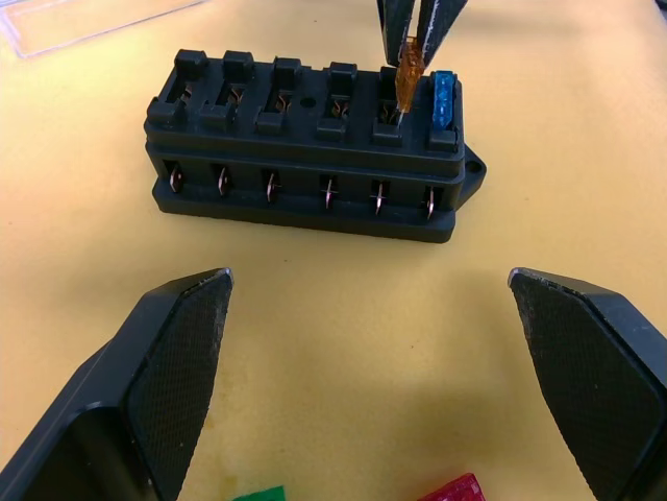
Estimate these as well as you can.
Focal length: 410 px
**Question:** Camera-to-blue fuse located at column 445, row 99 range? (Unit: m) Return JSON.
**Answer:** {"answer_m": 0.111}

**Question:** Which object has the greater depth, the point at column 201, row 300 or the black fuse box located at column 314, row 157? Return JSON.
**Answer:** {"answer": "black fuse box located at column 314, row 157"}

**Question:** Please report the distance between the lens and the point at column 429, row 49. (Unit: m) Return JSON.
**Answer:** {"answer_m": 0.102}

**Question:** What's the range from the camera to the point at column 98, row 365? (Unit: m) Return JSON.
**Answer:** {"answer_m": 0.061}

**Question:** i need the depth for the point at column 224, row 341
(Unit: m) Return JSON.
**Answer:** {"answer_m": 0.113}

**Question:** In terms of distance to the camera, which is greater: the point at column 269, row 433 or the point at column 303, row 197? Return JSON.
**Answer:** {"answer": "point at column 303, row 197"}

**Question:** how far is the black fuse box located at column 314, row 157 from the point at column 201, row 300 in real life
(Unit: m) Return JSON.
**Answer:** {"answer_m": 0.051}

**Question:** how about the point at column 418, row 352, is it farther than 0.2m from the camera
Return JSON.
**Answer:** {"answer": false}

